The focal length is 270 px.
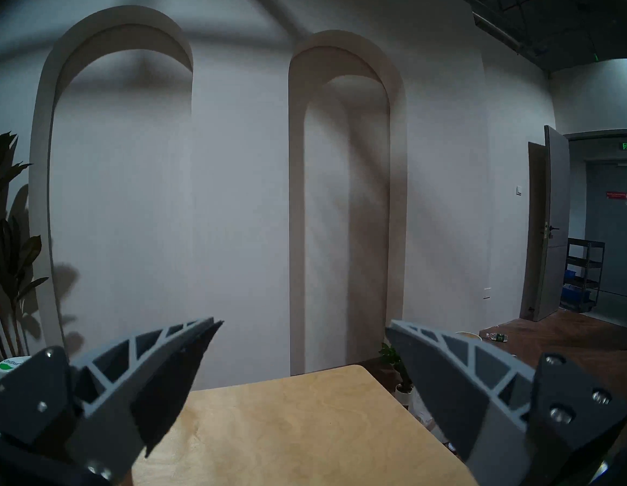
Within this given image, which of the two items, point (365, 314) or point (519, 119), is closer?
point (365, 314)

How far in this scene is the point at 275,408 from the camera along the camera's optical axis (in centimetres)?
41.2

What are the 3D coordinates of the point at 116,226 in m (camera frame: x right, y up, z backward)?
(-1.053, 0.091, -1.280)

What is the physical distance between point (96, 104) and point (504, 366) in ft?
5.97

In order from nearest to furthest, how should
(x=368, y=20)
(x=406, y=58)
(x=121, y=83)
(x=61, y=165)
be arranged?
1. (x=61, y=165)
2. (x=121, y=83)
3. (x=368, y=20)
4. (x=406, y=58)

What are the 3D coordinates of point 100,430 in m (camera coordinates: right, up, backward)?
(-0.050, -0.044, -0.048)

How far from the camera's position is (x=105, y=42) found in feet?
3.73

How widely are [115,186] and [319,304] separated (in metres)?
1.41

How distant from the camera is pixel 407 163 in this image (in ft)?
5.59

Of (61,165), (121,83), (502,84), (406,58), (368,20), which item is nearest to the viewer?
(61,165)

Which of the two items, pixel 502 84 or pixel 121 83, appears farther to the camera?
pixel 502 84

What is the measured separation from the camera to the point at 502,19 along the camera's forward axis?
215.3cm

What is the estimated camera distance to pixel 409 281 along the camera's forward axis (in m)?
1.78

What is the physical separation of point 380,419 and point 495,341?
244.2 centimetres

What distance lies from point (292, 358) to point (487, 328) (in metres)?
2.08

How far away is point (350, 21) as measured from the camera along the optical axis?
148.1 centimetres

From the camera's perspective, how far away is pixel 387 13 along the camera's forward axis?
1579 mm

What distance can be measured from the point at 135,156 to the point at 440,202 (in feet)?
6.34

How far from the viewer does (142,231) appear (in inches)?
52.39

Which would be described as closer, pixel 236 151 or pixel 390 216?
pixel 236 151

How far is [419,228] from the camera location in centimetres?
177.3

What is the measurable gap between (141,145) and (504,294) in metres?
3.37

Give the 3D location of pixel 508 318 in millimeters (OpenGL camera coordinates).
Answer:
(2138, -822, -2669)
